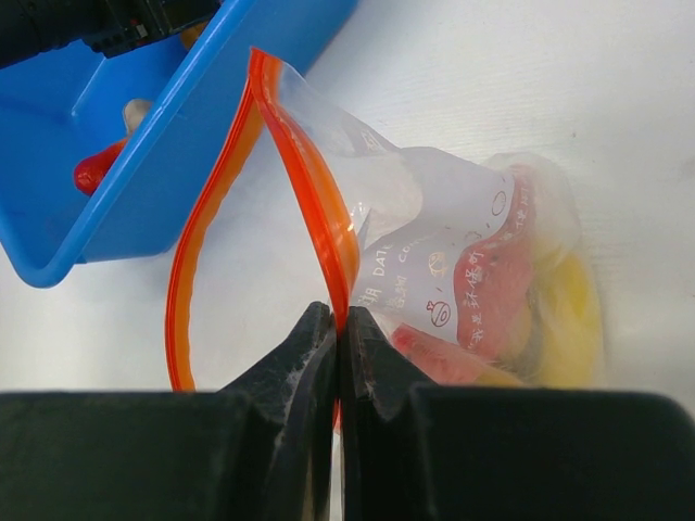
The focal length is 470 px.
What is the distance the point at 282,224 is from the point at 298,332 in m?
0.310

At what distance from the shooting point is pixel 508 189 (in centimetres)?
30.0

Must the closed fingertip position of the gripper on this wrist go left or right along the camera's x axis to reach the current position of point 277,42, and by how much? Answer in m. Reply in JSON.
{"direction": "left", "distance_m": 0.051}

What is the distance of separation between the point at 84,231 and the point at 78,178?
5.60 inches

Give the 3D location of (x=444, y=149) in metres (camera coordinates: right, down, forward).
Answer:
(0.074, -0.085, 0.358)

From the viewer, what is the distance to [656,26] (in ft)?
0.986

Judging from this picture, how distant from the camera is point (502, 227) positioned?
279 millimetres

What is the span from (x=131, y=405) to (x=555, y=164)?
0.337m

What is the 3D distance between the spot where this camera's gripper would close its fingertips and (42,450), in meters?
0.119

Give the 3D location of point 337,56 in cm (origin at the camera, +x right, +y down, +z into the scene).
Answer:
(-0.9, -17.7, 40.6)

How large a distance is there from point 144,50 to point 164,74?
48 mm

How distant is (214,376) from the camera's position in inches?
17.46

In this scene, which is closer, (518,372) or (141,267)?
(518,372)

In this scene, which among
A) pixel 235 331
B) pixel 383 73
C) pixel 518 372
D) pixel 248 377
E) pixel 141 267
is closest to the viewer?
pixel 248 377

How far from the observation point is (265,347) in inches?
16.52

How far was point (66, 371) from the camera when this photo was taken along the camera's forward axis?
538 mm

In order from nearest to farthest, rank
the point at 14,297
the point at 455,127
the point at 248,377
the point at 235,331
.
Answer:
the point at 248,377 → the point at 455,127 → the point at 235,331 → the point at 14,297

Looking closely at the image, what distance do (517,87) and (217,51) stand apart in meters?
0.212

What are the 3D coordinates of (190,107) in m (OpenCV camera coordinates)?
(-0.114, -0.111, 0.338)

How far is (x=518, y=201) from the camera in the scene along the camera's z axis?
0.976 ft

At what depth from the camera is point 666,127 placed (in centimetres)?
29.4

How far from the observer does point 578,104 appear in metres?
0.318

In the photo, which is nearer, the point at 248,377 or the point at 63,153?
the point at 248,377

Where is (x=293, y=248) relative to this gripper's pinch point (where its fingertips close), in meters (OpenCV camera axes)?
(-0.045, -0.029, 0.265)

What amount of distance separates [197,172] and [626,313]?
0.346 metres

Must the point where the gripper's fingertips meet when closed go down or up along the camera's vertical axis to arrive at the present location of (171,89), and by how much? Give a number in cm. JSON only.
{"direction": "up", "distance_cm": 13.3}

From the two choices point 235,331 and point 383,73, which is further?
point 235,331
